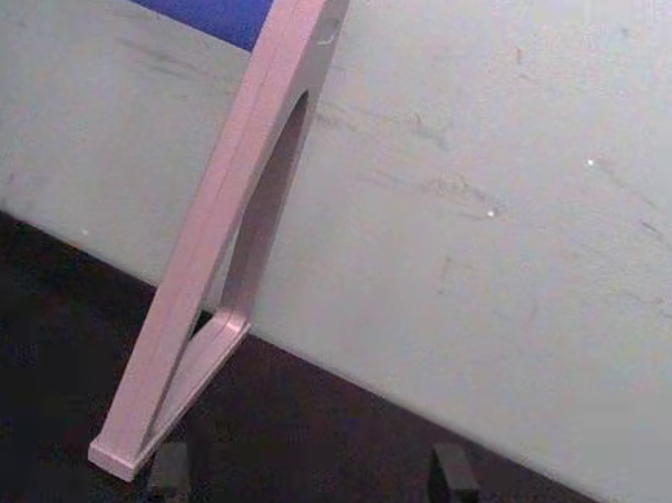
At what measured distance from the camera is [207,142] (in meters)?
0.415

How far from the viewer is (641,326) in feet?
1.299

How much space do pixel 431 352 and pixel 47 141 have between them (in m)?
0.320

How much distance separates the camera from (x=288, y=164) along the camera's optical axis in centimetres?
33.4

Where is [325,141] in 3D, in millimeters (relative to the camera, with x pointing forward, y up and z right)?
(396, 71, -8)

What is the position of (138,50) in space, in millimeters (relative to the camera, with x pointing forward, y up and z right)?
(404, 136, -134)

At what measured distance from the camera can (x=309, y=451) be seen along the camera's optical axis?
14.06 inches

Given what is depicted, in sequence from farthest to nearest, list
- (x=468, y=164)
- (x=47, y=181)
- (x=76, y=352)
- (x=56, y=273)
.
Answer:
(x=47, y=181) → (x=56, y=273) → (x=468, y=164) → (x=76, y=352)

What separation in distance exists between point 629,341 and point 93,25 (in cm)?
41.0

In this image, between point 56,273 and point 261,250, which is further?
point 56,273

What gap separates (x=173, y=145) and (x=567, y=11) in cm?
25.7

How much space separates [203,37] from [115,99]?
7.9 centimetres

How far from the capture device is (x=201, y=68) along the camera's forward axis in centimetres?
40.0

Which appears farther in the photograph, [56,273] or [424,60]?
[56,273]

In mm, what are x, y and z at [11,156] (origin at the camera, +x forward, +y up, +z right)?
(446, 73, -248)

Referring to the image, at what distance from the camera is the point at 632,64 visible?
0.352m

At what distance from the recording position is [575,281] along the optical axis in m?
0.395

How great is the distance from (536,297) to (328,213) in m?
0.145

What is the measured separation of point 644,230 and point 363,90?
18.8 centimetres

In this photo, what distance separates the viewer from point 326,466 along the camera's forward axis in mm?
352

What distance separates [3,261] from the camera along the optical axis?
40.1cm

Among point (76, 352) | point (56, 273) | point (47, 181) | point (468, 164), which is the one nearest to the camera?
point (76, 352)

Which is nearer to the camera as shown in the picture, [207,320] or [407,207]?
[407,207]
